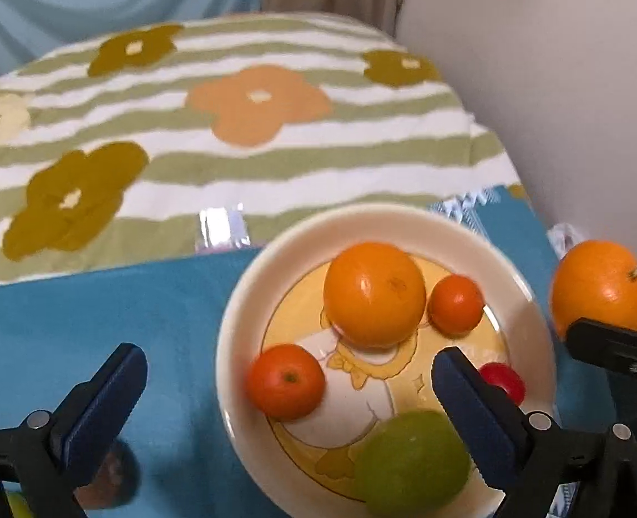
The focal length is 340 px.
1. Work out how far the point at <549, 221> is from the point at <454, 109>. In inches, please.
about 14.6 inches
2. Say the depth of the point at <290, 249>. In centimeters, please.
about 19.7 centimeters
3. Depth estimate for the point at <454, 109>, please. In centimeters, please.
about 63.8 centimeters
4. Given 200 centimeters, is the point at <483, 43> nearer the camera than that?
yes
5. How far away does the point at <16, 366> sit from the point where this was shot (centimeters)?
about 15.5 centimeters
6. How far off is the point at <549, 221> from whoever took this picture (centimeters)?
about 70.9 centimeters
